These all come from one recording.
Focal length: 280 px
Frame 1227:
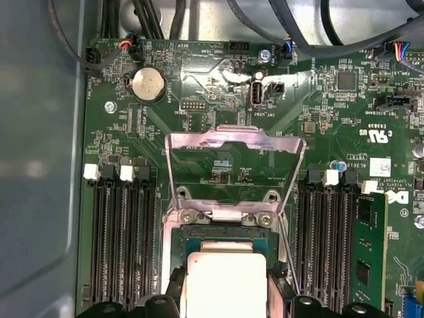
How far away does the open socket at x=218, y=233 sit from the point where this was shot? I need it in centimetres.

15.9cm

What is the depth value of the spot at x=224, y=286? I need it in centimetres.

14.6cm

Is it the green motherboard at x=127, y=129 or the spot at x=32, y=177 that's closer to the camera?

The spot at x=32, y=177

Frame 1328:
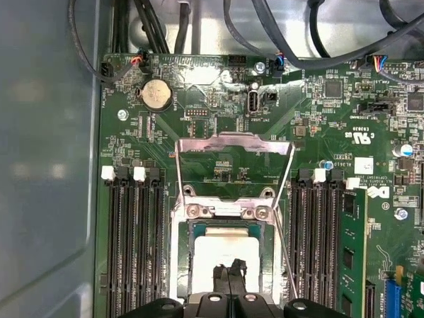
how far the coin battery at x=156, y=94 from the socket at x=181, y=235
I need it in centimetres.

9.9cm

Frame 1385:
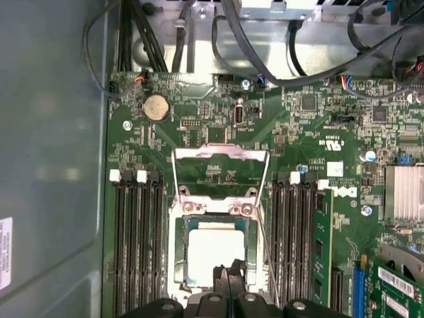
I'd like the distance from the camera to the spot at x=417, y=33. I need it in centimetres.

23.6cm

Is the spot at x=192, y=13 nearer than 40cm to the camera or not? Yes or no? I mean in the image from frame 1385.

Yes

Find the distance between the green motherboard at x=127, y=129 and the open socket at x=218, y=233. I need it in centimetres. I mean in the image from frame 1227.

8.4cm

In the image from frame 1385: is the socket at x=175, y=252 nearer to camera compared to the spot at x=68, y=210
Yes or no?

No

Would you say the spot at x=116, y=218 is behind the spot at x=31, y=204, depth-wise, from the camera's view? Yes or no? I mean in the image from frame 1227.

Yes

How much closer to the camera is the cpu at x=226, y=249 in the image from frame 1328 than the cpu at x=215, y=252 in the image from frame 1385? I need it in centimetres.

3.2cm

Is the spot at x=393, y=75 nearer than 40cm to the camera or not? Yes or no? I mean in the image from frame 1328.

Yes

